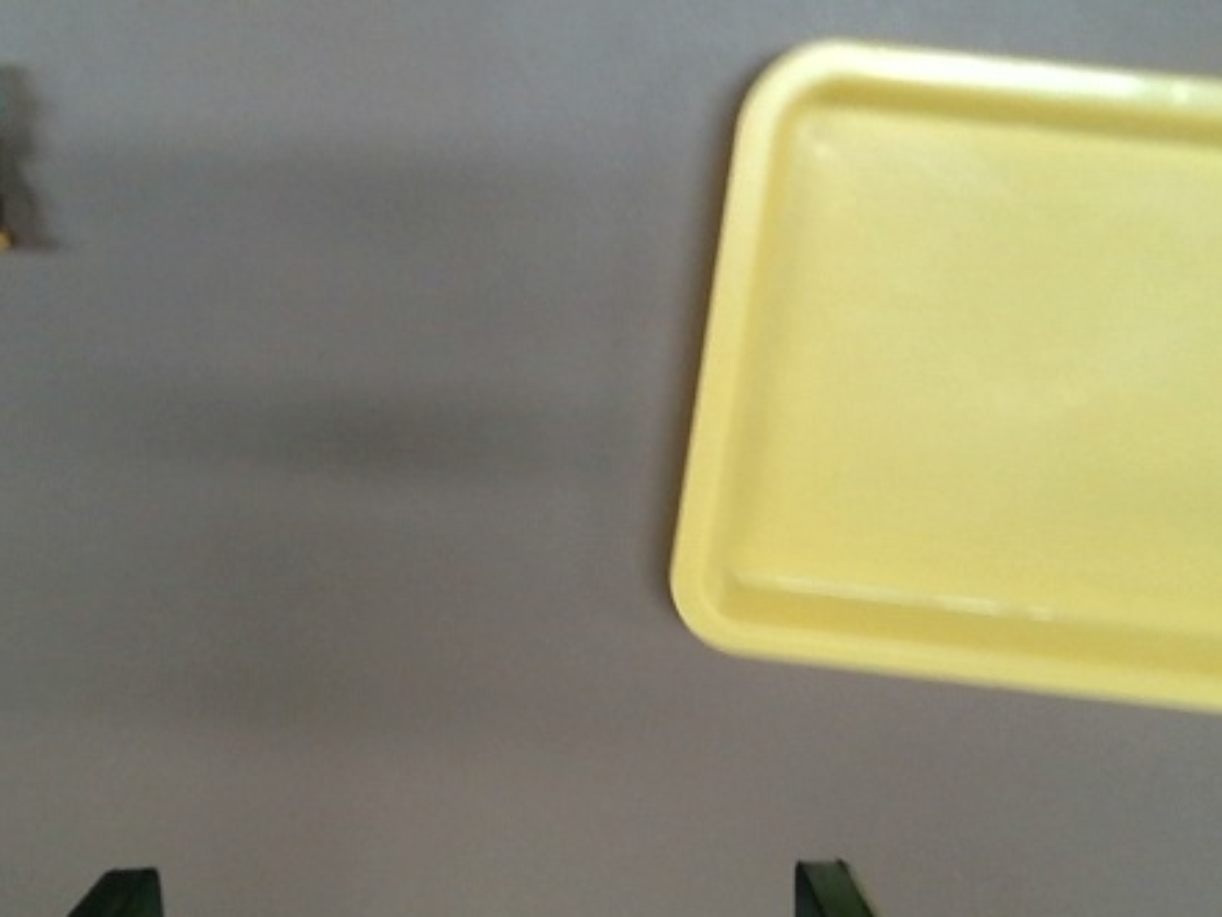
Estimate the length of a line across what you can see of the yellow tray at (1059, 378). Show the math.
Actual span ≈ 26.6 cm
Opposite edges: (1040, 691), (1102, 71)
Span in the image = √((1102 − 1040)² + (691 − 71)²) = 623 px
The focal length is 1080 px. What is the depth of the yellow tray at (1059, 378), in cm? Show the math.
Depth = focal length × actual span / span in the image = 1080 × 26.6 / 623 = 46.1 cm
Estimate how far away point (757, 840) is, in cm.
56.3
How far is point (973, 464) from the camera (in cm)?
48.1
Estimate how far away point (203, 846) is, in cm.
59.2
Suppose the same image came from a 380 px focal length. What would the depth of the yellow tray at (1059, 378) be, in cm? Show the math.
Depth = focal length × actual span / span in the image = 380 × 26.6 / 623 = 16.2 cm
